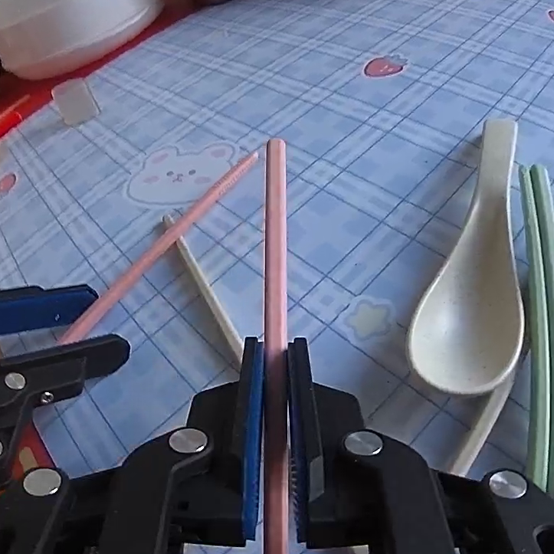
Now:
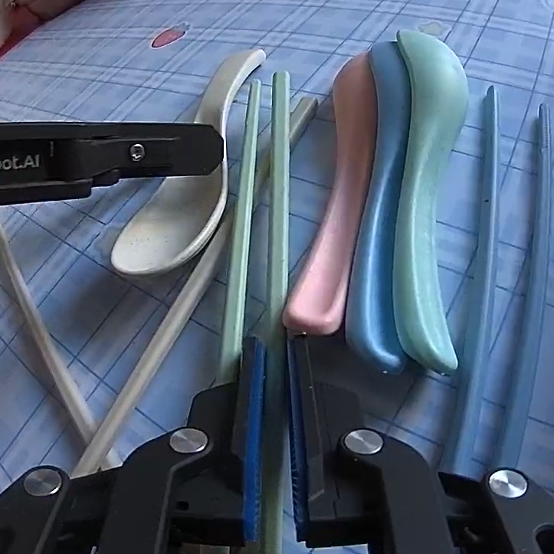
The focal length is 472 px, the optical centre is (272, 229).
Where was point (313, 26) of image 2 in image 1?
[551, 101]
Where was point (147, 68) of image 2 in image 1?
[367, 101]
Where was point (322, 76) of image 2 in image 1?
out of view
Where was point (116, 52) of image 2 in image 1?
[319, 69]
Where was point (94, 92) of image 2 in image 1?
[302, 113]
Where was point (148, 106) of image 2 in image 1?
[382, 153]
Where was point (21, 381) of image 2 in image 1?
hidden
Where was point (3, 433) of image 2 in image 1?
hidden
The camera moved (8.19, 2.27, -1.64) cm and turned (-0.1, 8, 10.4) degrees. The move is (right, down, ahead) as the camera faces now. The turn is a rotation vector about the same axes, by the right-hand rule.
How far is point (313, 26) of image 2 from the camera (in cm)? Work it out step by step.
Match in image 1: (551, 101)
Lens distortion: too large to triangulate
Depth ~ 25.4 cm
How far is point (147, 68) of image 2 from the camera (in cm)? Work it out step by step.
Match in image 1: (367, 101)
Lens distortion: too large to triangulate
Depth ~ 27.5 cm
